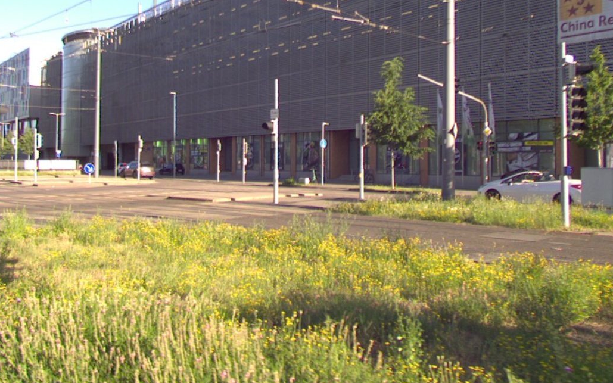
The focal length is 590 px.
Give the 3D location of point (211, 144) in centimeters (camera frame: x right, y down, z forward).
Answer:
(-1170, -556, 7134)

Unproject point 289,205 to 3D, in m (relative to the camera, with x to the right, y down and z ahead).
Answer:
(-0.69, 0.51, 22.20)

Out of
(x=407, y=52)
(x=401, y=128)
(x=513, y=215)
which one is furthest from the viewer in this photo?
(x=407, y=52)

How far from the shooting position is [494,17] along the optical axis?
42.4 metres

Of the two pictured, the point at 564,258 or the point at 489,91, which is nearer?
the point at 564,258

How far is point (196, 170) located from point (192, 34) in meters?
17.4

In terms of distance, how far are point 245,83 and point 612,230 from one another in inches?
2111

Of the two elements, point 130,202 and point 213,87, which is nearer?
point 130,202

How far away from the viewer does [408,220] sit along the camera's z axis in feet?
56.9

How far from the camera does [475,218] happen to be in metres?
16.6

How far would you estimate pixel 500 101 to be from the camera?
138ft

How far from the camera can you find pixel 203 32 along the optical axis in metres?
75.0

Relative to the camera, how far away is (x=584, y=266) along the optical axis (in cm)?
1004

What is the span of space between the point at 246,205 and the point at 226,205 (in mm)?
859

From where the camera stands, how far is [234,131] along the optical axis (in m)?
66.4

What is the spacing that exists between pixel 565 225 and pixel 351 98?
3837 centimetres

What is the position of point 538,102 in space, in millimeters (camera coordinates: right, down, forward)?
(14856, -5691, 40050)

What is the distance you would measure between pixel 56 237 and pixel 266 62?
171 feet

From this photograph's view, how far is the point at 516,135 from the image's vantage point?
137ft

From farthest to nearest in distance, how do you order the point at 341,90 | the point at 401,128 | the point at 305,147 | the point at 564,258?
1. the point at 305,147
2. the point at 341,90
3. the point at 401,128
4. the point at 564,258

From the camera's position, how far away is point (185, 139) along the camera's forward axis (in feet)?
249

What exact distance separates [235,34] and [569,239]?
186 ft

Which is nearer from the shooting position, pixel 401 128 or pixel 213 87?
pixel 401 128
